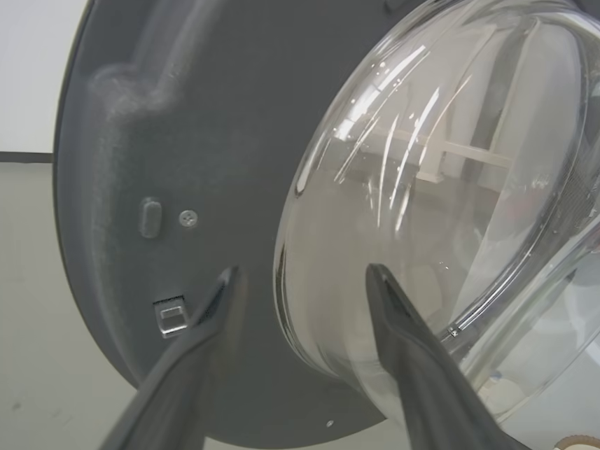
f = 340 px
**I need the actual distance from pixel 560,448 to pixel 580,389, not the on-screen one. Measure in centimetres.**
Straight line: 11.2 centimetres.

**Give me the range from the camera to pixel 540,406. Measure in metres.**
It's roughly 0.465 metres from the lens.

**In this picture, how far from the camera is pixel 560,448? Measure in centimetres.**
Looks like 45.2 centimetres.

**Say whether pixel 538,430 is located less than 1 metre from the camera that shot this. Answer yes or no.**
yes

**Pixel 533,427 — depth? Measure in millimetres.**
About 480 millimetres.

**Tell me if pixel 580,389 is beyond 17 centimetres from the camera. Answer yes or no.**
yes

